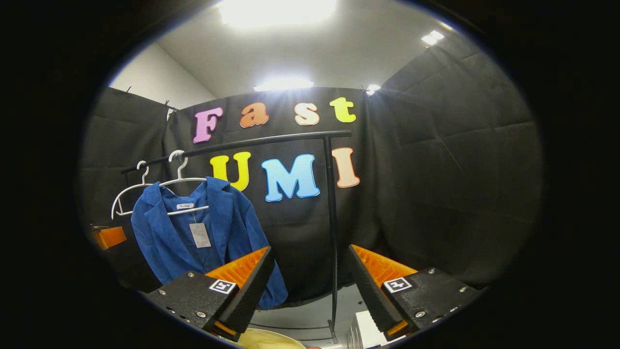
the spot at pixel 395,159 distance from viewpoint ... 897mm
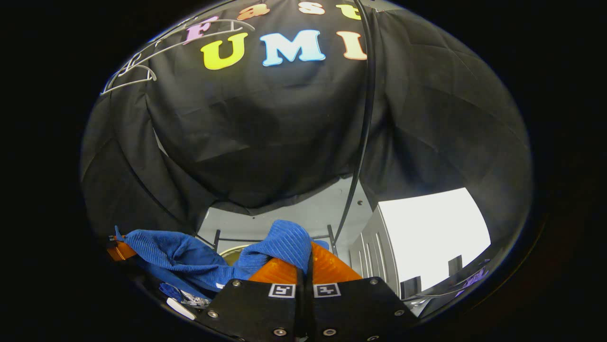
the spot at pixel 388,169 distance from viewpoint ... 1109mm
